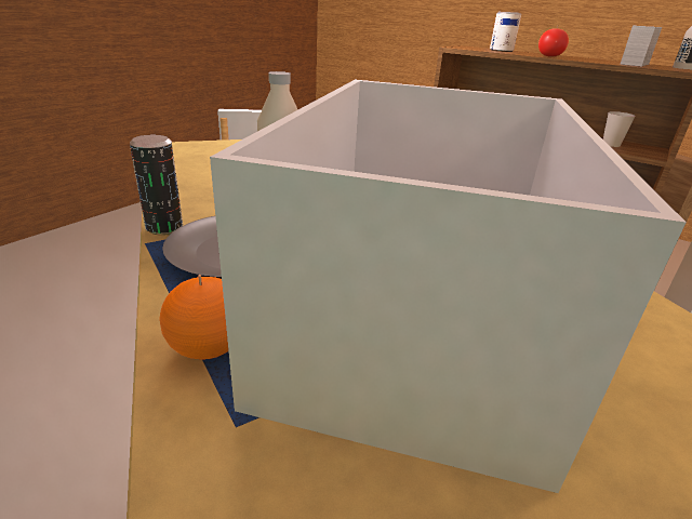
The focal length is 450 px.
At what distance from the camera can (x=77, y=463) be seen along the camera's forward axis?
1335mm

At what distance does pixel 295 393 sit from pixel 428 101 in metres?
0.409

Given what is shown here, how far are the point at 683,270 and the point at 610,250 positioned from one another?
6.678 feet

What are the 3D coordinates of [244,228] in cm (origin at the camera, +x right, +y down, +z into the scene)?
(-6.5, -2.0, 28.9)

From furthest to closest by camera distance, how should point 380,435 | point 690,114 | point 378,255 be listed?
point 690,114 > point 380,435 > point 378,255

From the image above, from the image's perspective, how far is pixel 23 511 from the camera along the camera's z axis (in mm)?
1203

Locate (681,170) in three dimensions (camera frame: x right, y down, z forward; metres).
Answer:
(1.262, -0.335, 1.680)

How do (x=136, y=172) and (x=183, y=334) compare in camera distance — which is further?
(x=136, y=172)

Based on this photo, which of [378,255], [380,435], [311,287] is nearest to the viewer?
[378,255]

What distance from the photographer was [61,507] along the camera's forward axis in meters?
1.218

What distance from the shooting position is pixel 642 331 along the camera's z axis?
1.676 ft

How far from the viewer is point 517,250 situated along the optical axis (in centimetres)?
25.0

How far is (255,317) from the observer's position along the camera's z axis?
323 millimetres

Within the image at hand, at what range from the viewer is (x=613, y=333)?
0.259 m

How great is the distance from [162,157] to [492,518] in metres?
0.552

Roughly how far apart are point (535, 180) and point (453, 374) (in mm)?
369

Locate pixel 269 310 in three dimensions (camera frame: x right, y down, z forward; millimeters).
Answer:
(-54, 36, 317)

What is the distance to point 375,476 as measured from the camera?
334mm

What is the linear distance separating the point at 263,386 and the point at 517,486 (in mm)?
207

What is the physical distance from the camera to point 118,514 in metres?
1.212

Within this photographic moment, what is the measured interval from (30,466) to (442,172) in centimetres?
146.9

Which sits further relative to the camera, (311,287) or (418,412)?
(418,412)
